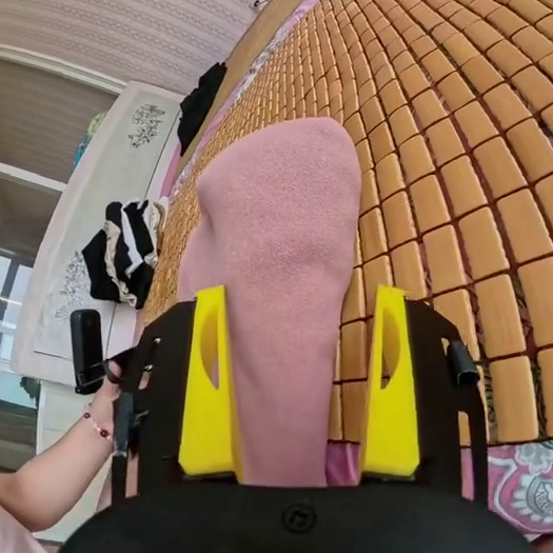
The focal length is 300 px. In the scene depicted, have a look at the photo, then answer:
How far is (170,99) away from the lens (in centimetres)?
176.3

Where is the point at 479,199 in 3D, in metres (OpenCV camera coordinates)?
(0.115, -0.045, 0.141)

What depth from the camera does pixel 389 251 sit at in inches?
7.54

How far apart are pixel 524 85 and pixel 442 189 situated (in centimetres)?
9.3

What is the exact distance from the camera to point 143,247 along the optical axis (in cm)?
110.5

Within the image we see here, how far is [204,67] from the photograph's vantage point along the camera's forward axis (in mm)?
1663

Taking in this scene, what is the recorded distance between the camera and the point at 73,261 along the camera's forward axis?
1.244 m

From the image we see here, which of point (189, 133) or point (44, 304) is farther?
point (189, 133)

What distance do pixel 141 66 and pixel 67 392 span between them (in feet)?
6.553

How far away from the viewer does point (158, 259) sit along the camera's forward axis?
1.146 m

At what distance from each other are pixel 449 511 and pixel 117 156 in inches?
74.17

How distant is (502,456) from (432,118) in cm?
22.2

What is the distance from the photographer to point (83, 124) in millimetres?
1788

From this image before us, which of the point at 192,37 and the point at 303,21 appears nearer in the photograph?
the point at 303,21

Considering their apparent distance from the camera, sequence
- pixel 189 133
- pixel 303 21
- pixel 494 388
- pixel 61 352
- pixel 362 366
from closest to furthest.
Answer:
pixel 494 388 → pixel 362 366 → pixel 303 21 → pixel 61 352 → pixel 189 133

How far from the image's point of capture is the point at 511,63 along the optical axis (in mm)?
129

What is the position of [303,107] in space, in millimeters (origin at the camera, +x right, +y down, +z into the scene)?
(37, -250, 399)

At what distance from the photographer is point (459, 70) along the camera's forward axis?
0.548 feet

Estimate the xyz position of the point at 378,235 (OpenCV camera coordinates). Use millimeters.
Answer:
(73, -30, 202)

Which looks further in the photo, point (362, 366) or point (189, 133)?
point (189, 133)

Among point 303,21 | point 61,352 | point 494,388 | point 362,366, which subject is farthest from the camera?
point 61,352

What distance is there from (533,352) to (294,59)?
620mm

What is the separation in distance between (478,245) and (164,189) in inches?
65.51
